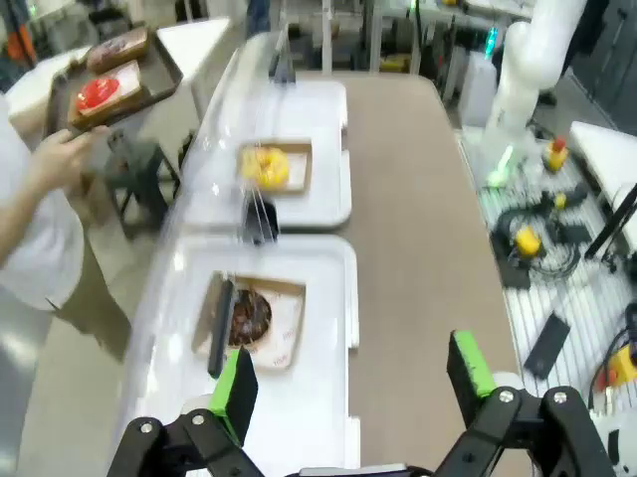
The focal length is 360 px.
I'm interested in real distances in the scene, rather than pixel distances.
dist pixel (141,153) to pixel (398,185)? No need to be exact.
roughly 129 cm
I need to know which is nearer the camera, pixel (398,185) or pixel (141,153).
Pixel (398,185) is closer to the camera.
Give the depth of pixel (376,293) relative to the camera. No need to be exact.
I'd estimate 54 cm.
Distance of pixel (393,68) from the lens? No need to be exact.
It's 234 cm away.
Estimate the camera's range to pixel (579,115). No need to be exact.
It's about 241 cm away.
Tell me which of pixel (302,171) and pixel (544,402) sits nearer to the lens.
Pixel (544,402) is in front.
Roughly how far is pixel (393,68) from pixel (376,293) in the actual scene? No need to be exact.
Looks like 228 cm.
